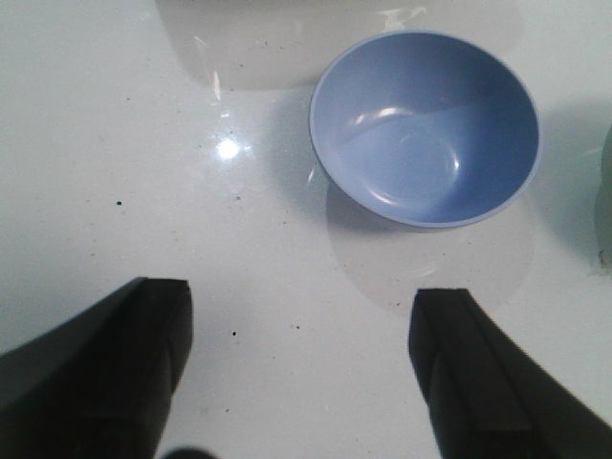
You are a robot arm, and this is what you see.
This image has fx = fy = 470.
Input: Give the 3D distance separating pixel 150,282 and pixel 152,357.
Output: 0.027m
Input: Give the depth of pixel 139,303 relative to the camera.
Output: 0.099m
Input: What's the depth to pixel 154,208?
Output: 0.309m
Input: Does pixel 369,254 lie farther from the camera than pixel 420,360? Answer yes or no.
Output: yes
Input: what is distance between pixel 420,360 and pixel 369,254
Output: 0.198m
